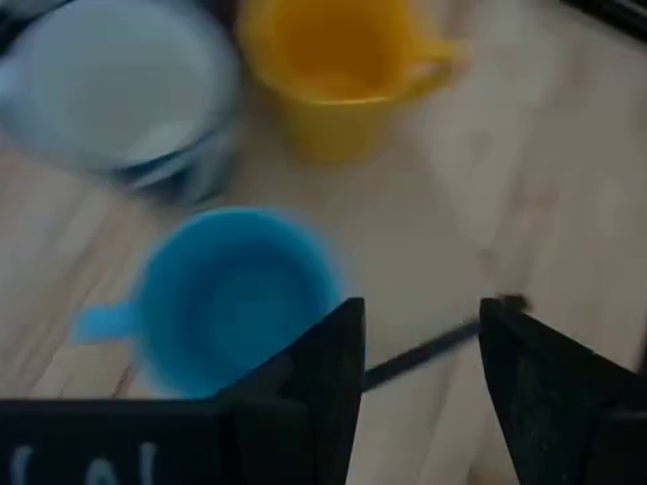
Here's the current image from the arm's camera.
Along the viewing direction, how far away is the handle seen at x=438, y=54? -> 24.4 centimetres
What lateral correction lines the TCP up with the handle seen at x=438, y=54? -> Right by 1.7 centimetres
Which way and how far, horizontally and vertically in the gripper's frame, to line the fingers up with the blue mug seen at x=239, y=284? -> Left by 9.2 centimetres and down by 4.5 centimetres
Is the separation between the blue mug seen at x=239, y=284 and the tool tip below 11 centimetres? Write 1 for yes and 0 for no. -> 0
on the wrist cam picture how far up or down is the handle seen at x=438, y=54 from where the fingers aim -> Up by 7.4 centimetres
